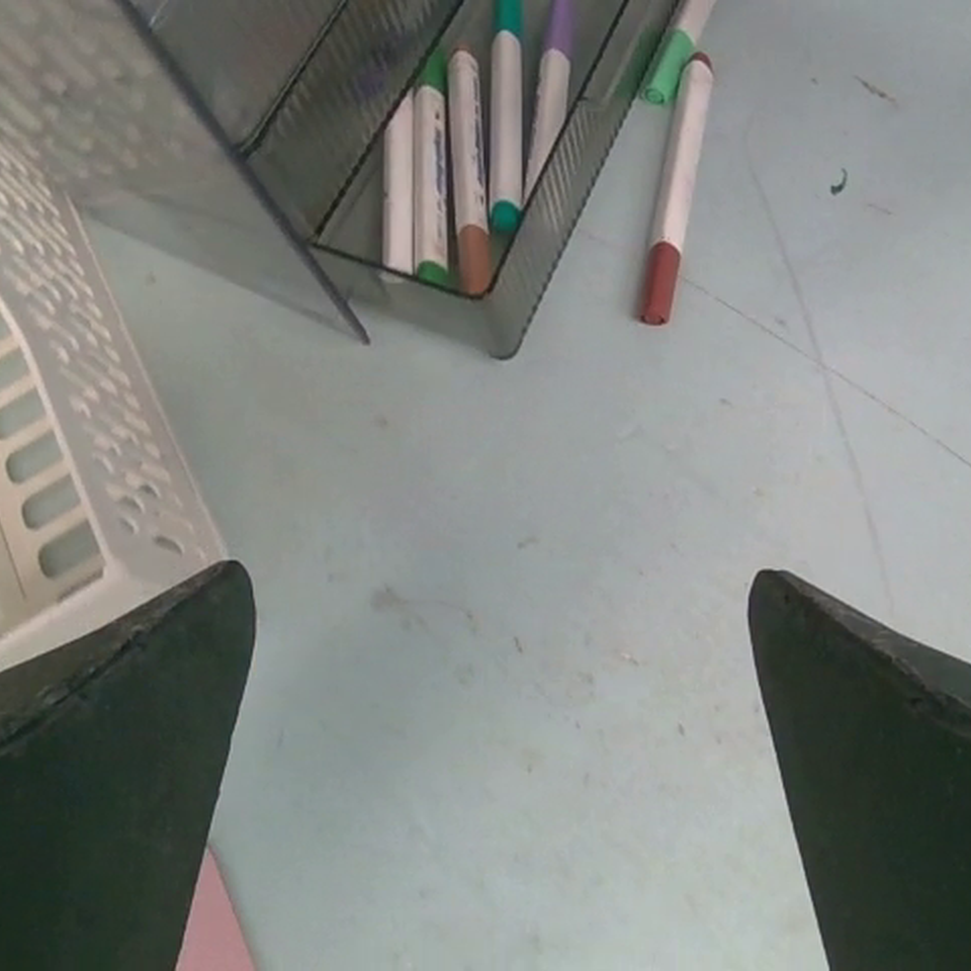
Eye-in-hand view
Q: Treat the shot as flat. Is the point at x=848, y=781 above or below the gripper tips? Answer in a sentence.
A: The point at x=848, y=781 appears below the gripper tips in the shot.
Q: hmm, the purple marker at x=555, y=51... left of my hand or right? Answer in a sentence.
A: The side of the gripper that the purple marker at x=555, y=51 is on is the right.
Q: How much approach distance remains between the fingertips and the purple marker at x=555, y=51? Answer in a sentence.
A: The forward distance from the fingertips along the gripper's axis to the purple marker at x=555, y=51 is 28.7 cm.
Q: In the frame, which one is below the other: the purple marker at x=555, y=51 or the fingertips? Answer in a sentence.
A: In the frame, the fingertips are below the purple marker at x=555, y=51.
